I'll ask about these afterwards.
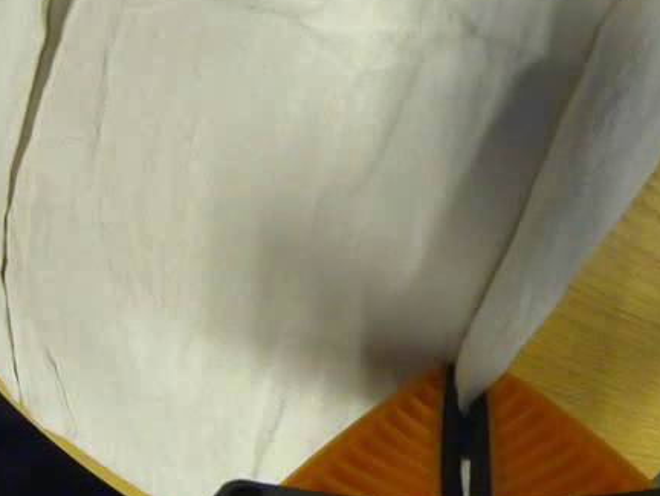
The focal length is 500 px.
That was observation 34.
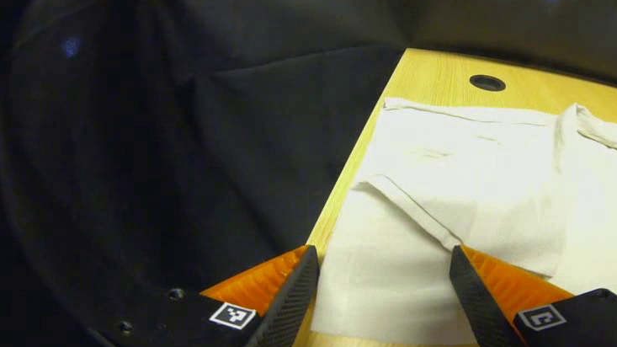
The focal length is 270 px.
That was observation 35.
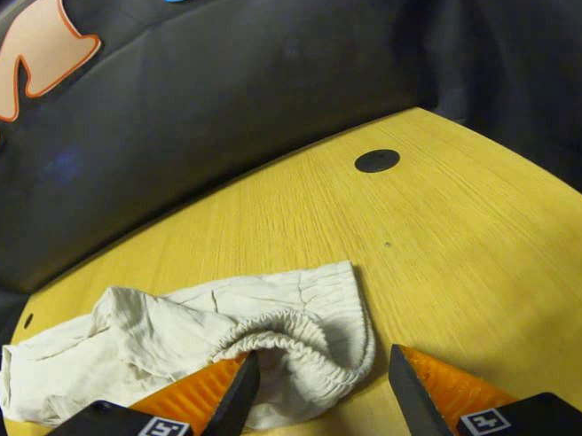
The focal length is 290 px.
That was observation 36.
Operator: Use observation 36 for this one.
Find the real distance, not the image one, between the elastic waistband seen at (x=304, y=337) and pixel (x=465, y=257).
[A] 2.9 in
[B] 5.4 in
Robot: B
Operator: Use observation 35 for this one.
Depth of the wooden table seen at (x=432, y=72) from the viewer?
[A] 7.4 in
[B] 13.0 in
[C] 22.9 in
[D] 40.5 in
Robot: B
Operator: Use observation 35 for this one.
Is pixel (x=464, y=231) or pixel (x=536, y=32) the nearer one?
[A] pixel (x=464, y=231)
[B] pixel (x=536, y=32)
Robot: A
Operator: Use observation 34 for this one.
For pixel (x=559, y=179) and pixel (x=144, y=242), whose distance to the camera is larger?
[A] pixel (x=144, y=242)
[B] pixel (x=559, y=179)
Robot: A
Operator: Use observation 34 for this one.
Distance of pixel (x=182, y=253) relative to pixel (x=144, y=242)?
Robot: 0.7 in
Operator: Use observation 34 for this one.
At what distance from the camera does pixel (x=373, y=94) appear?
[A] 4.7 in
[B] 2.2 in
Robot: A
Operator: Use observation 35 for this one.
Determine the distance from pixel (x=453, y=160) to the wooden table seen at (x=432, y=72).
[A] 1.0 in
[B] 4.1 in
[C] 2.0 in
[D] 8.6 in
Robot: D
